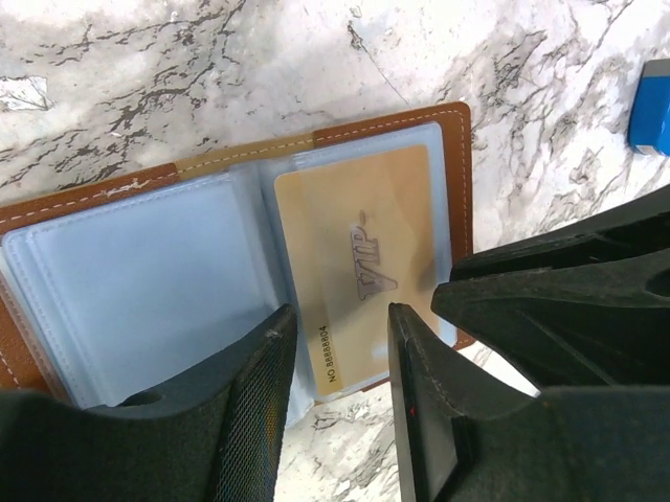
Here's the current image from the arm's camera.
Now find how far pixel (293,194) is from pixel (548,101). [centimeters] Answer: 15.5 centimeters
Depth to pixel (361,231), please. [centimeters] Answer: 15.5 centimeters
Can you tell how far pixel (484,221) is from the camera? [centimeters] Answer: 21.7 centimeters
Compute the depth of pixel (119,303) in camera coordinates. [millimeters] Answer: 125 millimeters
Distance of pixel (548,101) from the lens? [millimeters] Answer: 222 millimeters
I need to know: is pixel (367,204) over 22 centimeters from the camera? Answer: no
